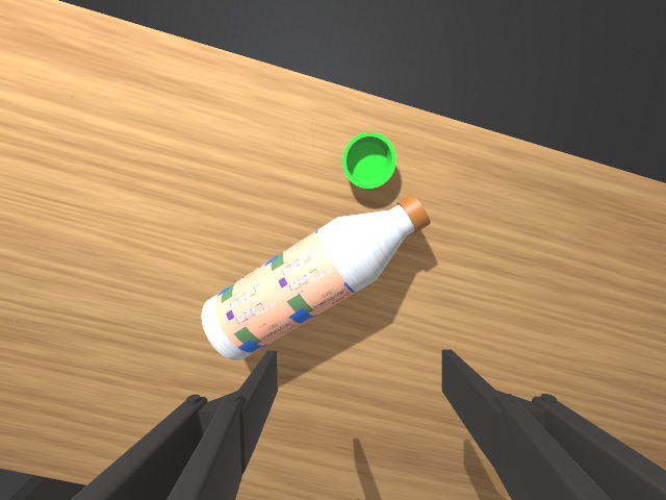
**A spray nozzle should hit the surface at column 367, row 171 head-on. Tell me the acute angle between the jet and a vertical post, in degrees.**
0

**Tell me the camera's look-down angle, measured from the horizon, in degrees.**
76

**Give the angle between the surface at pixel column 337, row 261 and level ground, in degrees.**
12

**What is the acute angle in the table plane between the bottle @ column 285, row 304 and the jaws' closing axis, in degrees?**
32

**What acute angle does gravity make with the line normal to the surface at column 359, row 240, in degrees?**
33

